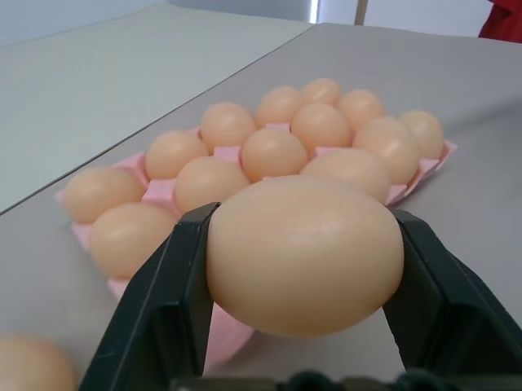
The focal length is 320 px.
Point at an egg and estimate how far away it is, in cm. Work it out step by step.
Location: (305, 252)
Edges: (207, 256), (403, 256)
Apparent size = 403 - 207 = 196 px
Real size ~ 4.7 cm
Depth = focal length * real size / apparent size = 320 * 4.7 / 196 = 7.7 cm
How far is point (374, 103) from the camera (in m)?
0.239
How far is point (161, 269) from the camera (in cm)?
6.8
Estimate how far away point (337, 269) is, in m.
0.070
